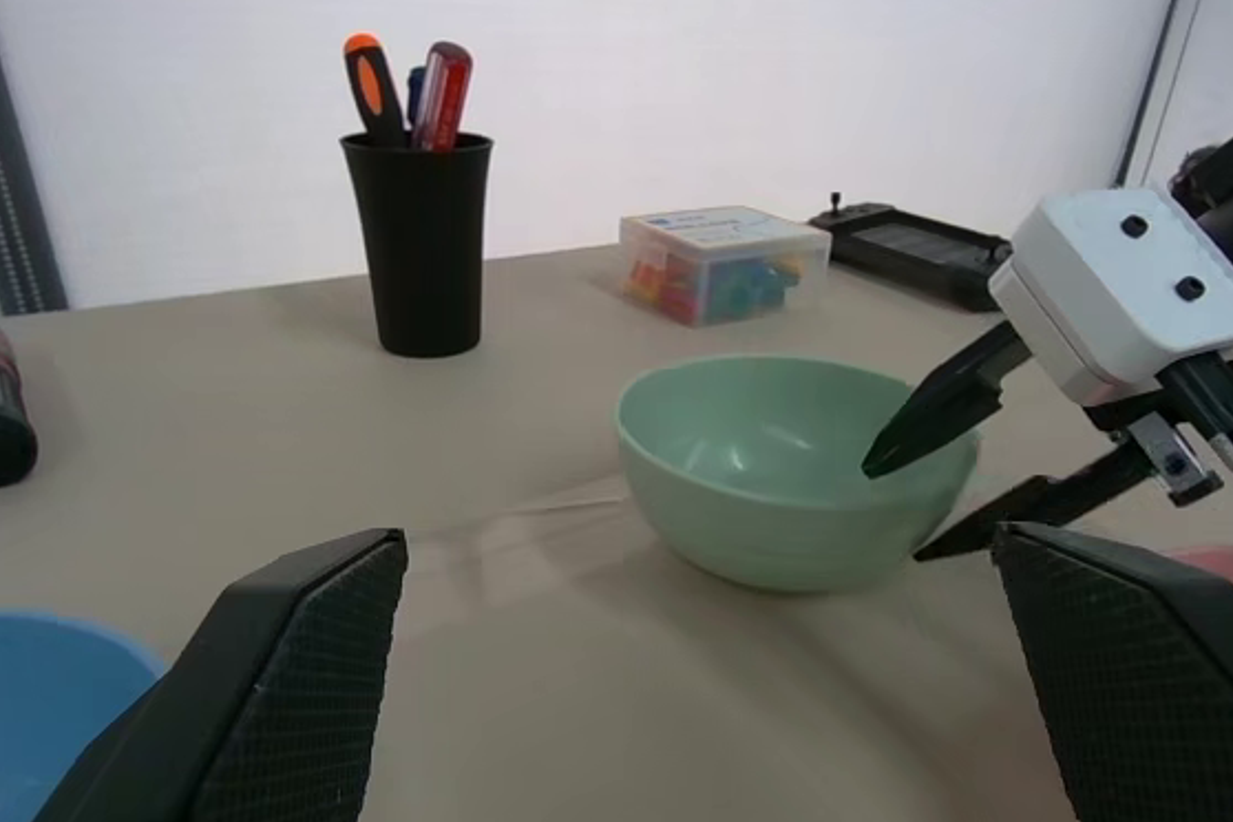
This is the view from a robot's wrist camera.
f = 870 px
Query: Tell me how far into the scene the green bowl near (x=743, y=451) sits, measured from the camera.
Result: Close to 0.383 metres.
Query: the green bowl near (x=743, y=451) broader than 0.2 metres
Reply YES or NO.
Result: NO
